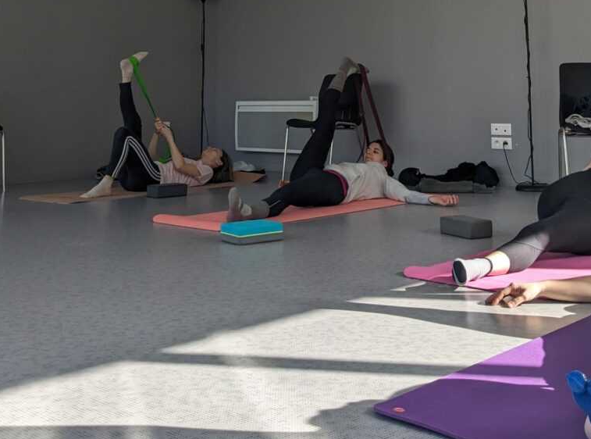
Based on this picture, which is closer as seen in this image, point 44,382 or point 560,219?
point 44,382

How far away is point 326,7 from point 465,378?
631 cm

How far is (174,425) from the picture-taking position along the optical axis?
180 centimetres

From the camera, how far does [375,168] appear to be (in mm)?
5460

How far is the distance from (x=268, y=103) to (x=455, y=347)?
6.13 m

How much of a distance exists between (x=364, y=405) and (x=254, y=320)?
831mm

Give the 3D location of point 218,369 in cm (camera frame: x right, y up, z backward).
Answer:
(-20, -39, -218)

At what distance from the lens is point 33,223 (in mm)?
4872

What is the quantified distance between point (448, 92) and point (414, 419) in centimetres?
562

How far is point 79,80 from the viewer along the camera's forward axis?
25.1ft

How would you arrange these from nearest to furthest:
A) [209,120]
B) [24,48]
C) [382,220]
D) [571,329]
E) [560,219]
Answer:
[571,329] < [560,219] < [382,220] < [24,48] < [209,120]

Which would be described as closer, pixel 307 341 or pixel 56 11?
pixel 307 341

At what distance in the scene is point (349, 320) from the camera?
2.66m

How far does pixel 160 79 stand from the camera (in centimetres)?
837

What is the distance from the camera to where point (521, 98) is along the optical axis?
666 centimetres

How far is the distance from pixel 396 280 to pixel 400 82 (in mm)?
4375

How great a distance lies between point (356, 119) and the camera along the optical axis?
7045 millimetres

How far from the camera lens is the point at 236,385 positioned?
81.1 inches

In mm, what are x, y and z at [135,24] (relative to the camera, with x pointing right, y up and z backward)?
(-1537, 1873, -8099)

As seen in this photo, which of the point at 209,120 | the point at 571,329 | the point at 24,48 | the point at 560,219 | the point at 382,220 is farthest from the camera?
the point at 209,120

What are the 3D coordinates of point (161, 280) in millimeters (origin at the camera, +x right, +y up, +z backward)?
(-527, -241, -3315)

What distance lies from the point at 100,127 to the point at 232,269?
475 centimetres

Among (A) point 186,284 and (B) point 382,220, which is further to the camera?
(B) point 382,220
